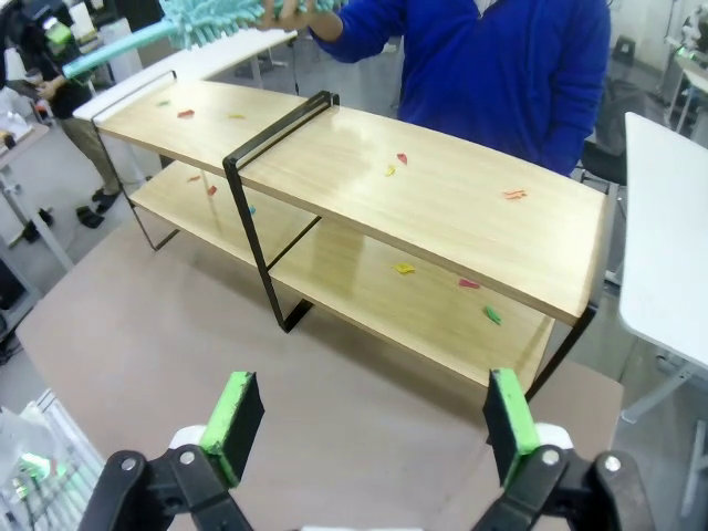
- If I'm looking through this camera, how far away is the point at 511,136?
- Approximately 69.6 centimetres.
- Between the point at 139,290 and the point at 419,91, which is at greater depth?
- The point at 139,290.
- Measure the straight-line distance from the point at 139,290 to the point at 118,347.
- Approximately 16.9 centimetres.
